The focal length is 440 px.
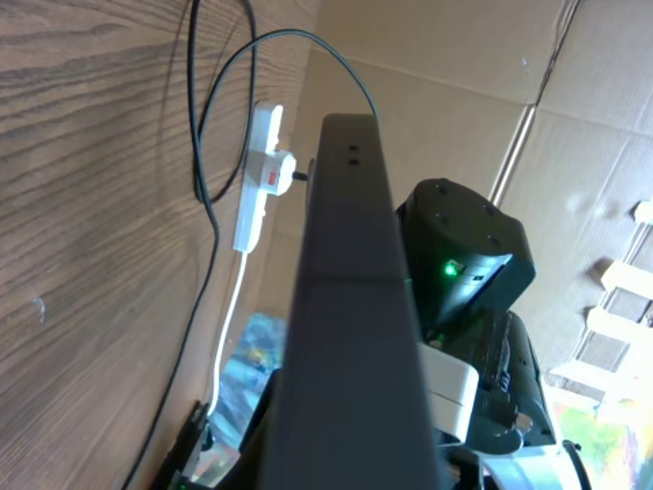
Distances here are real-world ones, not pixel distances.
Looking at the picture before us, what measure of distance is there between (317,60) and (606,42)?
531mm

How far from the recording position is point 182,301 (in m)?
0.446

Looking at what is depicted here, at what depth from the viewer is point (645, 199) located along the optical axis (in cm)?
90.0

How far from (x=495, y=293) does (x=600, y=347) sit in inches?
38.50

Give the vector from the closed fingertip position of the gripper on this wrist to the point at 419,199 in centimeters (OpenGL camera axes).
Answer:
(4.9, 5.6, -12.3)

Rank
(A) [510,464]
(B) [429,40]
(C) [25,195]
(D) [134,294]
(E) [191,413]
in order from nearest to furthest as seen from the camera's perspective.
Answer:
(C) [25,195], (A) [510,464], (D) [134,294], (E) [191,413], (B) [429,40]

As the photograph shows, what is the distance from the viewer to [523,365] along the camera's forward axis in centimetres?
25.2

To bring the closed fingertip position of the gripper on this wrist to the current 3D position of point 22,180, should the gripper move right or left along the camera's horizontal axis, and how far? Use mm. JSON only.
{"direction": "left", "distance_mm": 124}

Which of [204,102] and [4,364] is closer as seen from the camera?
[4,364]

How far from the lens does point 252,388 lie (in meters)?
1.162

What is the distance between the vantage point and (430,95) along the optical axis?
86.2 centimetres

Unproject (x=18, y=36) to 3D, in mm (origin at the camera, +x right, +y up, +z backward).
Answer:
(-115, 78, -159)

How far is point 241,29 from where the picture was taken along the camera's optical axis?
0.408 metres

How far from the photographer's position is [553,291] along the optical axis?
0.983m

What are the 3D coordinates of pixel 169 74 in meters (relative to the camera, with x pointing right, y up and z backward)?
(-0.104, 0.113, -0.287)

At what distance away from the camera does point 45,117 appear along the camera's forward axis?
0.185 metres

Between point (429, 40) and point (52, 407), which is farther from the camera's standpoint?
point (429, 40)

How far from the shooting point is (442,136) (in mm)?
886

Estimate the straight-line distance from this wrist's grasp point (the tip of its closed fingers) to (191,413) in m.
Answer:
0.594

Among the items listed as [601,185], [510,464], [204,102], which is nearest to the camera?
[510,464]

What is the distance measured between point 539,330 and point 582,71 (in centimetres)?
55.1

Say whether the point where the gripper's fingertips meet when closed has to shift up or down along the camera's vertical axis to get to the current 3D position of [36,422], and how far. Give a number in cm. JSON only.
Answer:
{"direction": "down", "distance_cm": 6.4}

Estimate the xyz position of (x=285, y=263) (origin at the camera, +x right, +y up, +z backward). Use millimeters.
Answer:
(-97, -42, -1019)

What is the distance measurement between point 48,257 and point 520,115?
0.867 meters

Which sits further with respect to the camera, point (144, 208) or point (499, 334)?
point (144, 208)

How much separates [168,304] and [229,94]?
0.209 meters

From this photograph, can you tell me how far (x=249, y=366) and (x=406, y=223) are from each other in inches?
39.65
